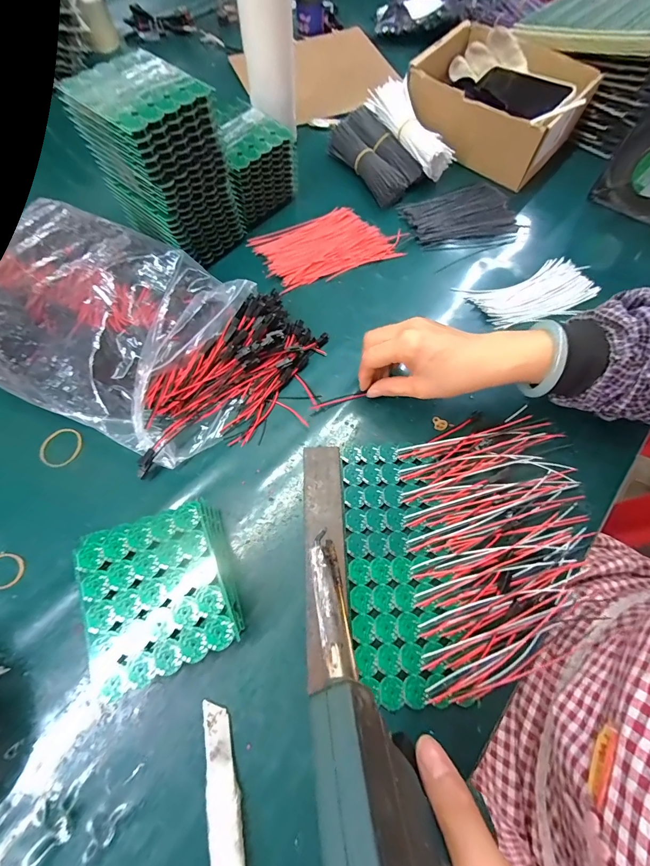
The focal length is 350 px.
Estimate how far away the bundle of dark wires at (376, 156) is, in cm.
52.3
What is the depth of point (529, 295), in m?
0.44
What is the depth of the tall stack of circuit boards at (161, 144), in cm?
39.9
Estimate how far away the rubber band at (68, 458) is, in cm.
35.1
